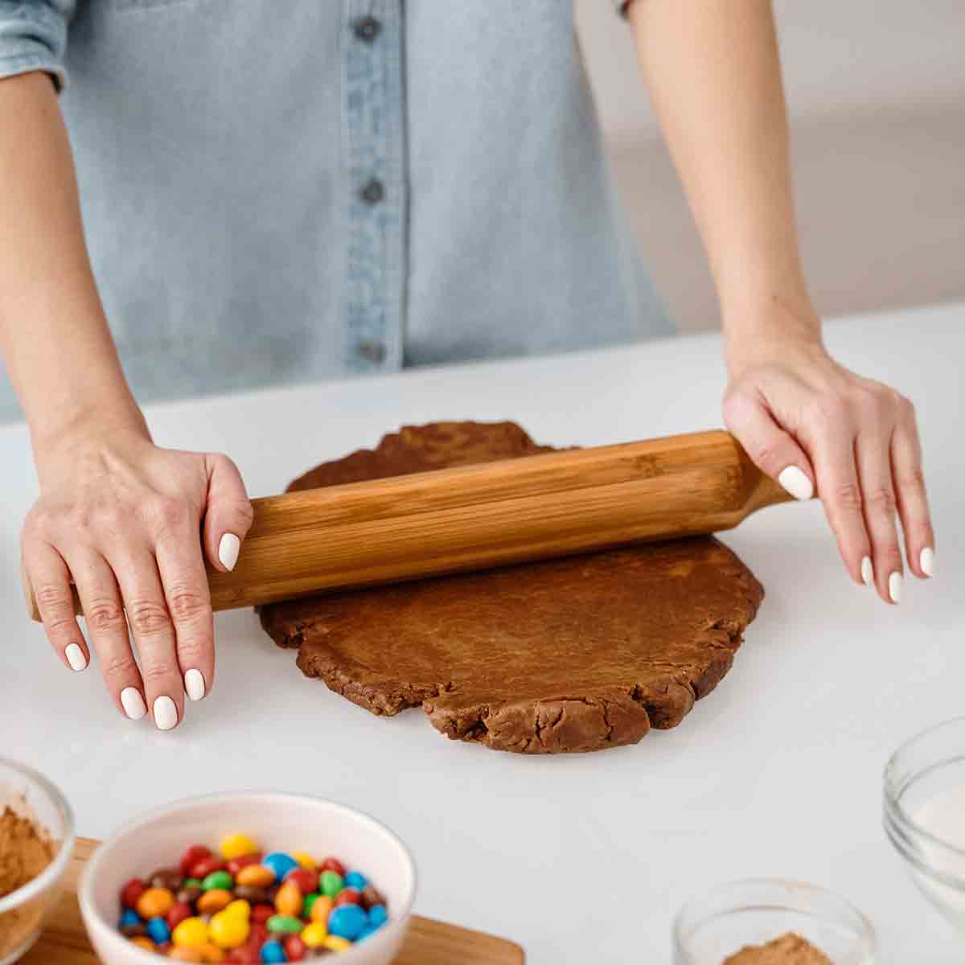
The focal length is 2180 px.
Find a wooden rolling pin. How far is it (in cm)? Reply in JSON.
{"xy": [488, 518], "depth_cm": 114.4}
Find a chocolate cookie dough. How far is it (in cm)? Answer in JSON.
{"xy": [523, 623], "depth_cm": 112.4}
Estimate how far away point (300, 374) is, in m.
1.513
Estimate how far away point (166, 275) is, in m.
1.457
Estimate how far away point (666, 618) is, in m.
1.128
